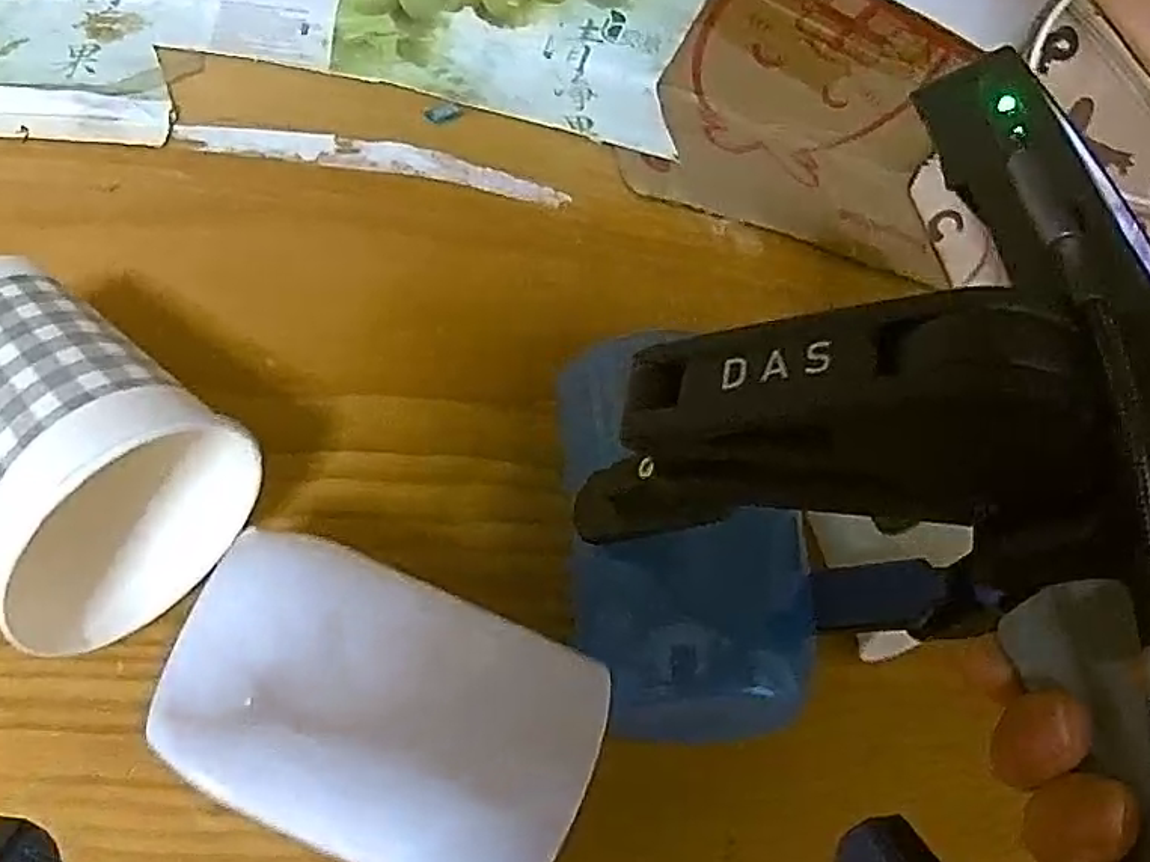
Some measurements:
To place the grey checked paper cup at (98, 487) at the white cup at (348, 706), the robot would have to move it horizontally to the right in the image.
Looking at the image, the white cup at (348, 706) is positioned relative to the grey checked paper cup at (98, 487) in this vertical direction: down.
